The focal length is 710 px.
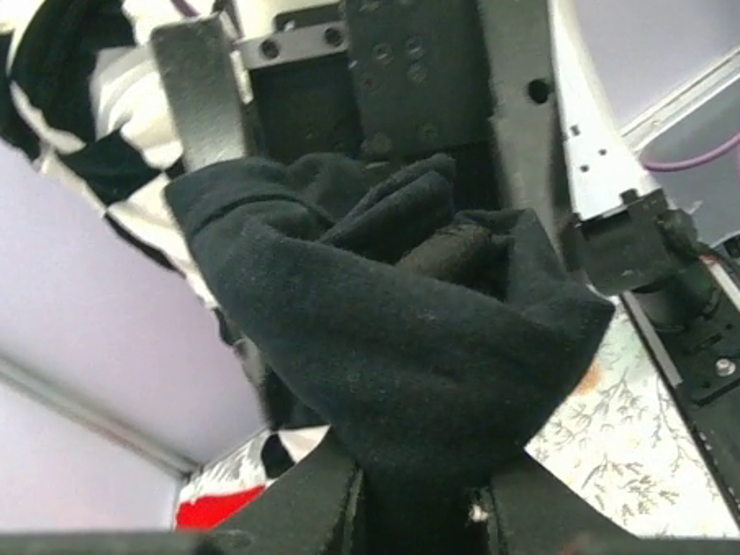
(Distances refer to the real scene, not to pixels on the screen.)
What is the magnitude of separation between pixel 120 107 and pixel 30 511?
55.9 cm

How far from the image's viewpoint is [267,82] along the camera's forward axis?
0.703 ft

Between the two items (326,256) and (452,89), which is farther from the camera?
(452,89)

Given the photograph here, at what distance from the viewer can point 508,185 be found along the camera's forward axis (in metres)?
0.18

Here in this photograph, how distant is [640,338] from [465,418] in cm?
58.8

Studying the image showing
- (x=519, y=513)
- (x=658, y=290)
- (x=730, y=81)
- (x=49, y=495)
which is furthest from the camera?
(x=49, y=495)

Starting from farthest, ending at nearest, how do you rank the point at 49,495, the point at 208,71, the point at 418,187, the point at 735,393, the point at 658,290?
the point at 49,495
the point at 658,290
the point at 735,393
the point at 208,71
the point at 418,187

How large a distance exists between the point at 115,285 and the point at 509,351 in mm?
926

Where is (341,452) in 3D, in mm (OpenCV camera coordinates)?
(-4, 26, 106)

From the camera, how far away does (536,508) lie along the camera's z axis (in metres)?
0.08

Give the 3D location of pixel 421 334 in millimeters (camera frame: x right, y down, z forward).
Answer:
(7, 8, 95)

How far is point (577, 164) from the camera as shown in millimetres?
527

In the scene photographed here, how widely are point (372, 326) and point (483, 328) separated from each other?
0.050 ft

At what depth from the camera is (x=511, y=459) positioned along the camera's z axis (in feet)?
0.33

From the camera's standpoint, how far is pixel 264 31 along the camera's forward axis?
231mm

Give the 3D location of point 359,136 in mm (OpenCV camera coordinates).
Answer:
(-2, -42, 213)

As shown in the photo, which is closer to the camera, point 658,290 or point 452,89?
point 452,89

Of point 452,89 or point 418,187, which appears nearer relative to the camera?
point 418,187

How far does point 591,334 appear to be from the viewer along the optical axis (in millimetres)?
103

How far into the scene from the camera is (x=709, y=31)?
78.5 cm

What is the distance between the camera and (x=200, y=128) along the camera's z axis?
0.652ft

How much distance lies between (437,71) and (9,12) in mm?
615

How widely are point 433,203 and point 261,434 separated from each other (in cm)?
95.2
